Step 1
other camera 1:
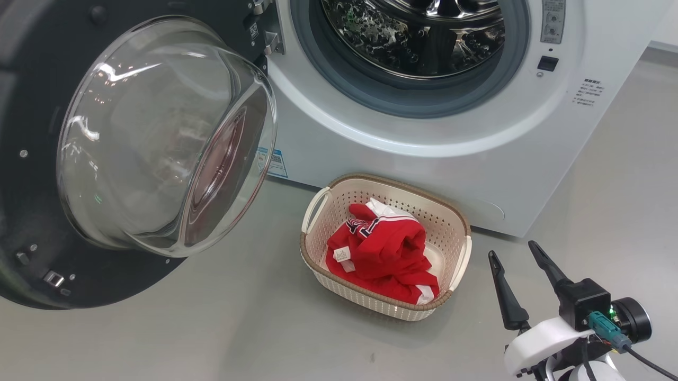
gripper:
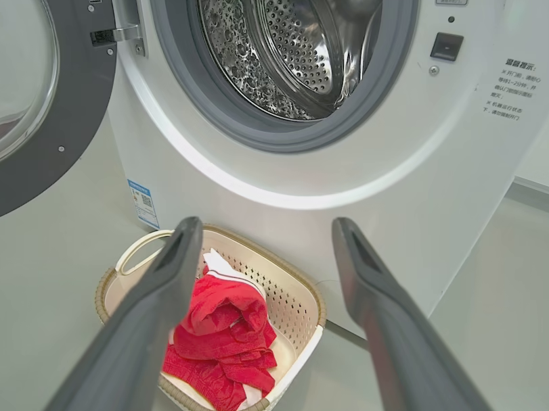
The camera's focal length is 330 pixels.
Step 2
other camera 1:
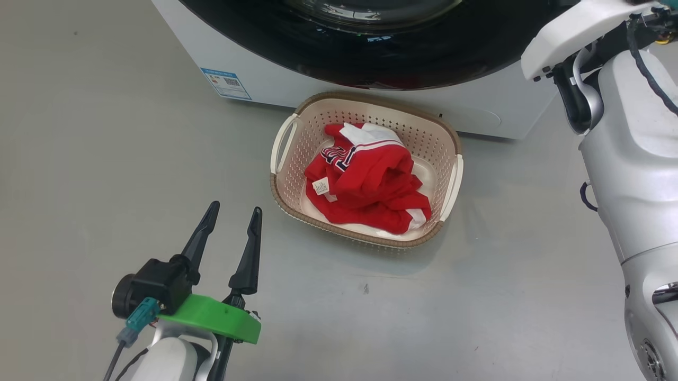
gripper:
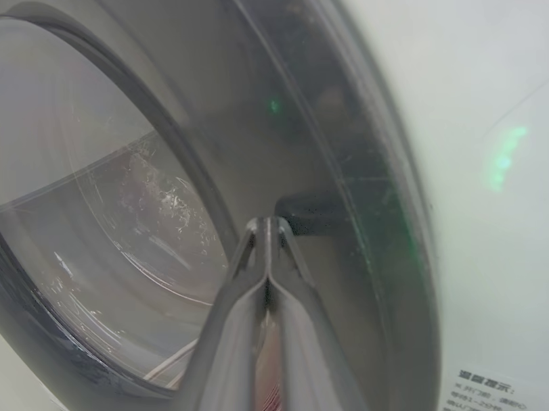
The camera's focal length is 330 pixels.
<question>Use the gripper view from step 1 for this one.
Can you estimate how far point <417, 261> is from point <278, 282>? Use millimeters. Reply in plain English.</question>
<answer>About 204 millimetres, straight-line.</answer>
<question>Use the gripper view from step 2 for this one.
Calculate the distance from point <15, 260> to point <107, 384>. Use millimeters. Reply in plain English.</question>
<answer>Roughly 154 millimetres.</answer>
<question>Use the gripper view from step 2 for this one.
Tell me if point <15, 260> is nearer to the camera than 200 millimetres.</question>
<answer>nope</answer>
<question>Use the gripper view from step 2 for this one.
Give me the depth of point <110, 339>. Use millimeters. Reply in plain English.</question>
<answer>It's roughly 302 millimetres from the lens.</answer>
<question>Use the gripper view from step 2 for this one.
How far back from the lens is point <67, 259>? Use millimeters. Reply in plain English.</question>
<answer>Point <67, 259> sits about 309 millimetres away.</answer>
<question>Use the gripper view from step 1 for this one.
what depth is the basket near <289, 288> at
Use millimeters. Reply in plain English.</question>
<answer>The basket near <289, 288> sits about 501 millimetres away.</answer>
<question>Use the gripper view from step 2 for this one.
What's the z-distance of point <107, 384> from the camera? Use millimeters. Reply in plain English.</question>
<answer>Maybe 295 millimetres.</answer>
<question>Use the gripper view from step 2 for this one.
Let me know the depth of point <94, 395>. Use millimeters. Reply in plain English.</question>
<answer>Looks like 297 millimetres.</answer>
